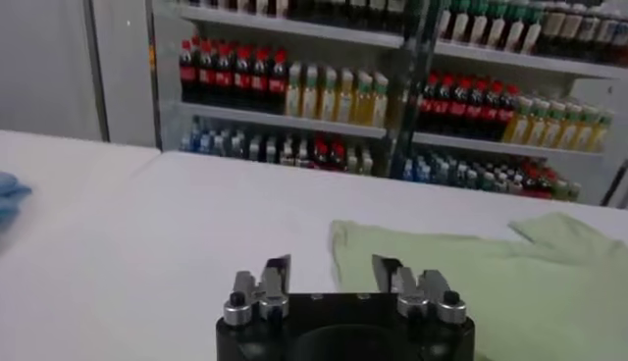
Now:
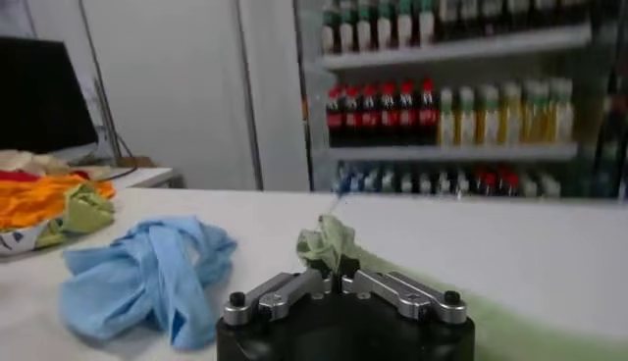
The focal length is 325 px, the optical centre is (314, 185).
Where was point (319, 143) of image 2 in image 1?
[169, 95]
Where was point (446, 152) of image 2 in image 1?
[290, 120]
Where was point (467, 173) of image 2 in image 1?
[307, 141]
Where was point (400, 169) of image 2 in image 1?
[250, 131]
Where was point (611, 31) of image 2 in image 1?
[413, 43]
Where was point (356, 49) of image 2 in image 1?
[214, 4]
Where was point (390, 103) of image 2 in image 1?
[243, 66]
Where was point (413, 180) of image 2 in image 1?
[261, 144]
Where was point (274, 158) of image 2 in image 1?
[122, 103]
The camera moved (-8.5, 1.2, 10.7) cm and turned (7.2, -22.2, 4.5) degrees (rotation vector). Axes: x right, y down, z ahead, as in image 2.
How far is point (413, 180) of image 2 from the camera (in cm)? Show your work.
In image 1: (261, 144)
Lens distortion: small
With the camera's turn undone = (261, 144) rotated by (-7.2, 22.2, -4.5) degrees = (387, 185)
Parallax in x = 387 - 413 = -26 px
Pixels from centre = 387 - 314 = 73 px
Depth = (focal length * move right - pixels from centre * move ahead) / parallax = (325 * (-8.5) - 73 * 10.7) / (-26) = (-2762.5 - 781.1) / (-26) = -3543.6 / (-26) = 136.3 cm
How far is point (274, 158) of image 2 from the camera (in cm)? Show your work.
In image 1: (122, 103)
Lens distortion: small
With the camera's turn undone = (122, 103) rotated by (-7.2, 22.2, -4.5) degrees = (265, 162)
Parallax in x = 265 - 274 = -9 px, too small to triangulate
Estimated depth ~ 211.9 cm
